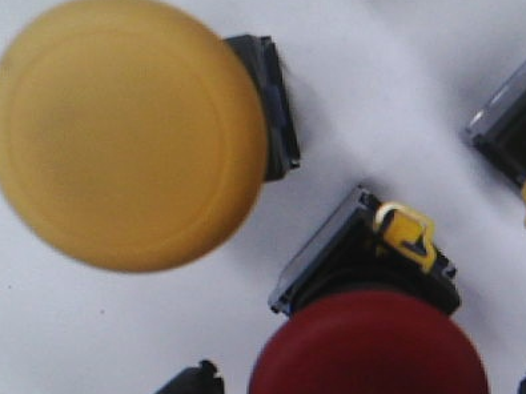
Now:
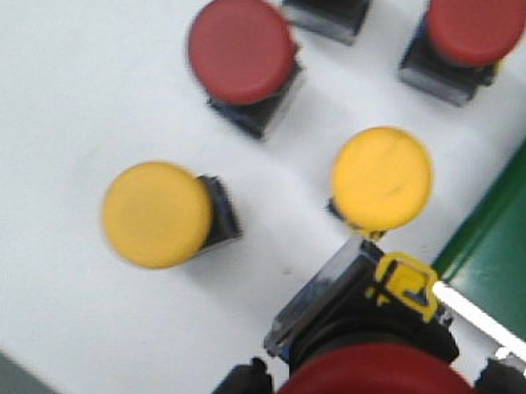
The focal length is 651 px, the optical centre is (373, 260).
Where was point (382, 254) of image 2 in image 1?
moved
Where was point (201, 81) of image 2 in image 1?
out of view
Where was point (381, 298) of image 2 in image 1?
moved
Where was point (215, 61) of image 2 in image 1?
out of view
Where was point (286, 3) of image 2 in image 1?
out of view
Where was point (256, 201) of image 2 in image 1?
[332, 95]
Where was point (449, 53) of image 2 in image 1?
out of view
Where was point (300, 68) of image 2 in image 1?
out of view
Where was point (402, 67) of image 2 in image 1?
out of view
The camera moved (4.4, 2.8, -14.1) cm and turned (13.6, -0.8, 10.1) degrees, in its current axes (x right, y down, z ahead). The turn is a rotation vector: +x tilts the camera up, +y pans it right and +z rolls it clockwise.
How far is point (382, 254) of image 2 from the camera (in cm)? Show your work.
In image 1: it moved, so can't triangulate
Depth by eye ≈ 15.2 cm
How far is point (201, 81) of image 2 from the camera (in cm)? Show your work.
In image 1: out of view, so can't triangulate
Depth by eye ≈ 23.2 cm
